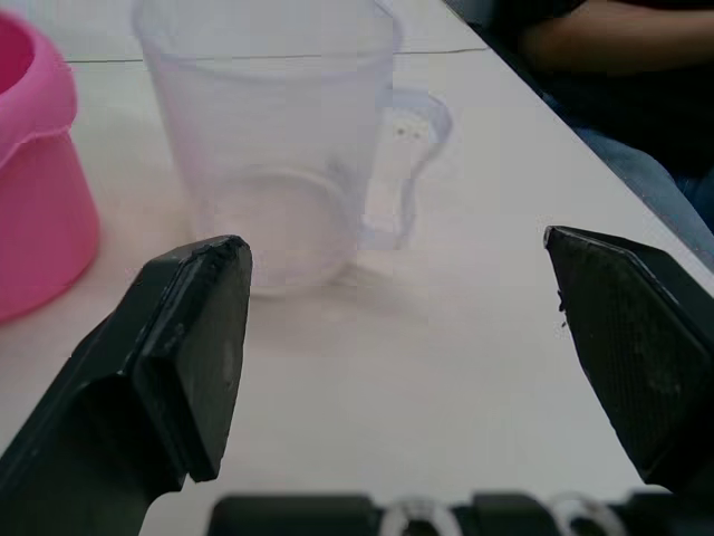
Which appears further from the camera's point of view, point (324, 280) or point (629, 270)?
point (324, 280)

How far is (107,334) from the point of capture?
5.8 centimetres

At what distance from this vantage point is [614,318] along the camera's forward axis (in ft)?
0.24

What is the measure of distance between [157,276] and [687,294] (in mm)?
79

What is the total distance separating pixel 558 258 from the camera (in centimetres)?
9.4

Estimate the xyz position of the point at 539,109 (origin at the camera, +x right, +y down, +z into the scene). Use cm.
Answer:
(14.3, -12.1, 34.0)

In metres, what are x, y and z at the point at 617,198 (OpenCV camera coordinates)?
(0.169, -0.043, 0.281)

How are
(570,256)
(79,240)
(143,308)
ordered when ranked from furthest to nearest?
(79,240) > (570,256) > (143,308)

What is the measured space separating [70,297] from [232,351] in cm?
15.1

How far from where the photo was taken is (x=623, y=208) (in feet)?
0.90

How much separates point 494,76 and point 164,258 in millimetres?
370

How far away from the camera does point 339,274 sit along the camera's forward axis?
0.707 ft

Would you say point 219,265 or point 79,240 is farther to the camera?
point 79,240

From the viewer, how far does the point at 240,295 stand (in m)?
0.09

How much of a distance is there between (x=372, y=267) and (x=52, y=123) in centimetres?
14.2

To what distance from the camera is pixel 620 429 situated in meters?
0.07

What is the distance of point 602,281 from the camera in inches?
2.97

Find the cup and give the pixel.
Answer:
(278, 134)
